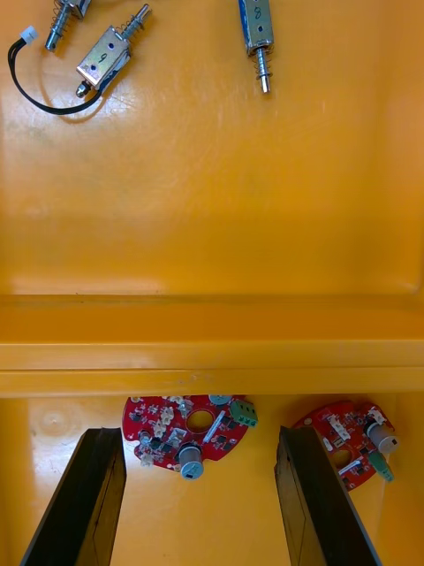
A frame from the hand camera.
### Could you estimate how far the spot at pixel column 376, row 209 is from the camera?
22.5 cm

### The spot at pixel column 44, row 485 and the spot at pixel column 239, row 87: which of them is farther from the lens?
the spot at pixel column 44, row 485

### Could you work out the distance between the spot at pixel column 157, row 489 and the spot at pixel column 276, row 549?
11.5 cm

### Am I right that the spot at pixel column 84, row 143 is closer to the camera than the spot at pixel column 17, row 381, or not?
no

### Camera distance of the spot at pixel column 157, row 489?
26.6 cm

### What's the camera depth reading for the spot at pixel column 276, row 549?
28.4 cm

